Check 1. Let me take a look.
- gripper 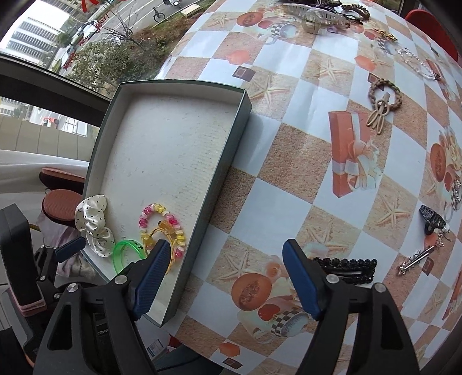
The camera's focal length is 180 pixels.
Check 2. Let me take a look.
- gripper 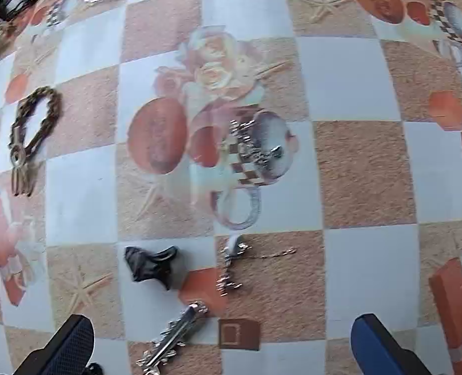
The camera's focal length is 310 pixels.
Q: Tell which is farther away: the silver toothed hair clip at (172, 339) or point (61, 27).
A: point (61, 27)
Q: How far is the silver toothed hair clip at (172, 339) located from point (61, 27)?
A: 291 millimetres
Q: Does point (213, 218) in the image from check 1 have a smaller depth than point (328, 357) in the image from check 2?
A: no
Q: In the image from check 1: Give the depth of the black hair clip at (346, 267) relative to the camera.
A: 147 millimetres
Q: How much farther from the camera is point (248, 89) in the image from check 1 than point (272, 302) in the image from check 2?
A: 28 millimetres
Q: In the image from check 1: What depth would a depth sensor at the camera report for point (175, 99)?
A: 223 millimetres
